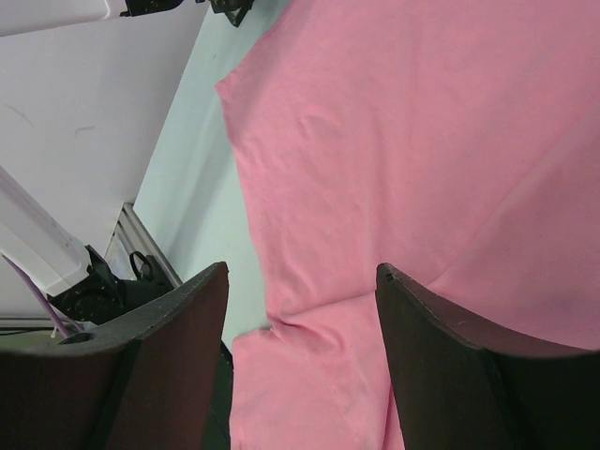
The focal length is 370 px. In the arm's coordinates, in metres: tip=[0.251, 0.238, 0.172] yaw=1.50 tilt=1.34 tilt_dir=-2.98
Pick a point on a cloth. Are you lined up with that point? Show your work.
Cloth: at (415, 135)
Where the gripper would land if lowered vertically: (455, 305)
Offset right in the picture ≈ -0.010 m
Offset up in the picture ≈ 0.138 m
Picture right, in the arm's axes = (cos(yaw), sin(yaw)) = (cos(1.50), sin(1.50)) = (0.071, 0.997)
Picture up, in the arm's axes = (-sin(yaw), cos(yaw)) = (-0.997, 0.071)
Move = offset right × picture right + offset up × picture up = -0.010 × (0.071, 0.997) + 0.138 × (-0.997, 0.071) = (-0.138, 0.000) m
New position = tip + move = (0.251, 0.238) + (-0.138, 0.000) = (0.113, 0.238) m
Distance to move = √((-0.138)² + 0.000²) = 0.138 m
Lined up (within 0.02 m)? 0.138 ≥ 0.02, so no
